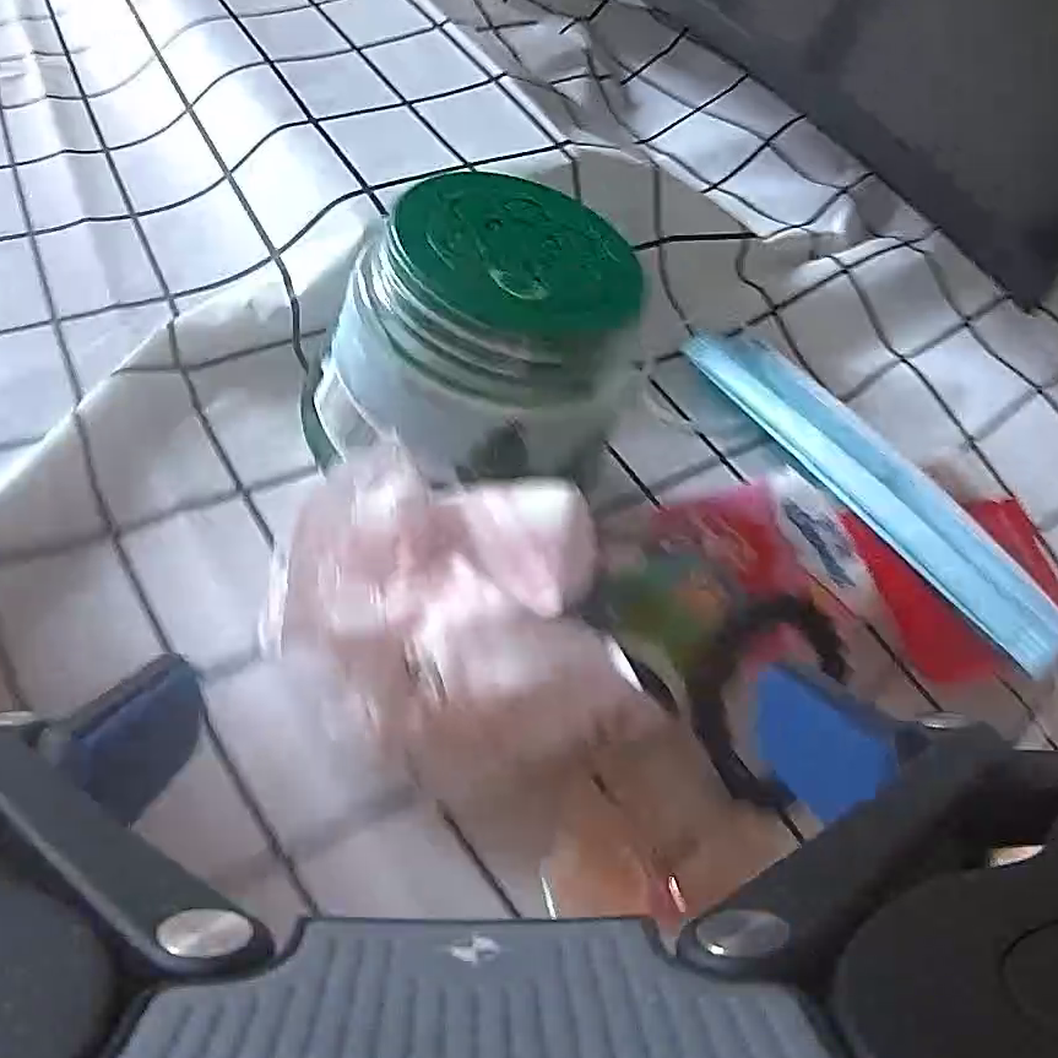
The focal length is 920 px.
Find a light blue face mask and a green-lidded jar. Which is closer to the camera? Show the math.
Light blue face mask: pixel (834, 449), depth ≈ 28.5 cm
Green-lidded jar: pixel (487, 334), depth ≈ 19.7 cm
Comparison: 19.7 < 28.5
Answer: green-lidded jar
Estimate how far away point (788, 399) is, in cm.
31.6
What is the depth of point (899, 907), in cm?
5.6
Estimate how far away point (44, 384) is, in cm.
25.0
